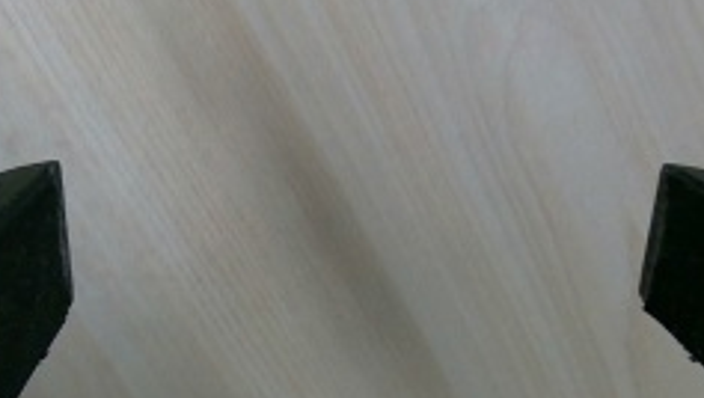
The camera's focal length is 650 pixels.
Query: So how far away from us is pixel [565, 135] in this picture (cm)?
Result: The z-distance from the camera to pixel [565, 135] is 18.7 cm.
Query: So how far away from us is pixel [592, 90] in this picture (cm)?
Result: The z-distance from the camera to pixel [592, 90] is 18.5 cm.
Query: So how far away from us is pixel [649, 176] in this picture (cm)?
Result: The z-distance from the camera to pixel [649, 176] is 19.5 cm.
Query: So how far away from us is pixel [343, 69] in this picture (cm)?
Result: The z-distance from the camera to pixel [343, 69] is 17.1 cm.
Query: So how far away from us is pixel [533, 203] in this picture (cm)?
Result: The z-distance from the camera to pixel [533, 203] is 19.0 cm.
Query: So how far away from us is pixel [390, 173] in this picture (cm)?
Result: The z-distance from the camera to pixel [390, 173] is 18.1 cm.
